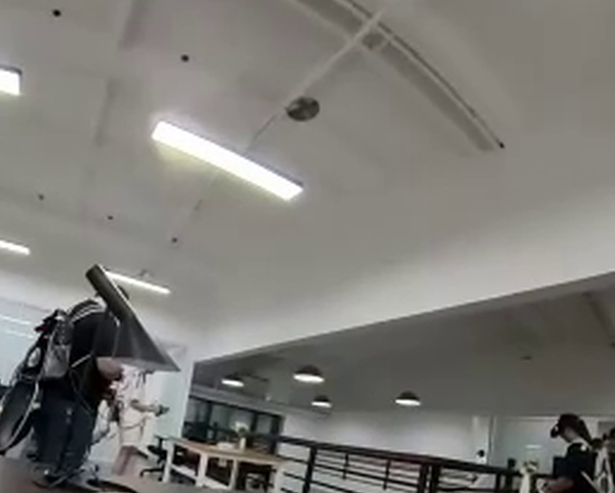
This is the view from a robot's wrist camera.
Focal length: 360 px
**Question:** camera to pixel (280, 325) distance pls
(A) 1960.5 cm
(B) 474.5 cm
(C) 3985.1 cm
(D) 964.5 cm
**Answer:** B

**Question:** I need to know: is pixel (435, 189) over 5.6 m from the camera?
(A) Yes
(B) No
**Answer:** B

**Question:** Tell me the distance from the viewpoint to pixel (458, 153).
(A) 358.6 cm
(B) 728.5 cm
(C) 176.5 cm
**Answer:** A

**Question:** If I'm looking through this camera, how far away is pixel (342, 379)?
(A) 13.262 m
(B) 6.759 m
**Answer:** B

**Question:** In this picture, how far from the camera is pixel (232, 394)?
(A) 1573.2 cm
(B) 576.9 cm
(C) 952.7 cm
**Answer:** B

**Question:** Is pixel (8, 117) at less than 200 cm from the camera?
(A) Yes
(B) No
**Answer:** B

